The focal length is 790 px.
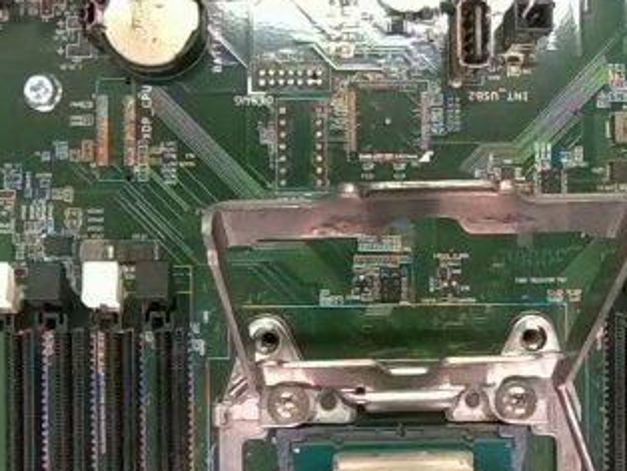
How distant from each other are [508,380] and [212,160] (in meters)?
0.078

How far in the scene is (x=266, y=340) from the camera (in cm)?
16.9

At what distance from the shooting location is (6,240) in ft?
0.566

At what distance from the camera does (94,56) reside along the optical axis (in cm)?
17.3

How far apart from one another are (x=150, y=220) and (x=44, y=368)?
1.48 inches

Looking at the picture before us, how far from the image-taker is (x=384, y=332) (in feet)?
0.550

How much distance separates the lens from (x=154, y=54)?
0.166 meters

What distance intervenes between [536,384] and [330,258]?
5.1cm

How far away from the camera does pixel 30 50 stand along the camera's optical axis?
173 mm

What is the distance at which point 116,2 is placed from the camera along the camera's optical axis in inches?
6.59

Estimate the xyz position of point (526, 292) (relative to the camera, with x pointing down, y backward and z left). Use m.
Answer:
(0.012, -0.166, -0.046)

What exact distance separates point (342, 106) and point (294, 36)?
0.018 m

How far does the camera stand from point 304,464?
0.527 feet

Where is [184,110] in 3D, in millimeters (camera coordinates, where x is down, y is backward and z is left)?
(-26, -171, 27)

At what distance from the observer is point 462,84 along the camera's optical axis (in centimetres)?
16.9

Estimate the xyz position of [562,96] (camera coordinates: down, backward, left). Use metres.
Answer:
(-0.030, -0.168, -0.054)

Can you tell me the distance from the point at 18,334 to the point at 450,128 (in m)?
0.100

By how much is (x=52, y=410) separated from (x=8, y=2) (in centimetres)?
8.7
